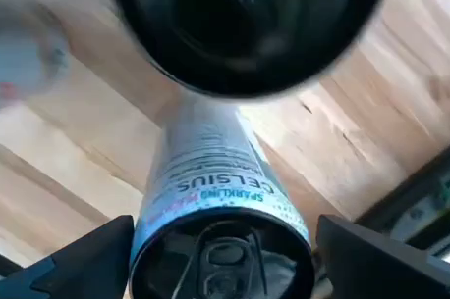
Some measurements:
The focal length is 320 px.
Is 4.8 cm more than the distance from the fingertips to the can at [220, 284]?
yep

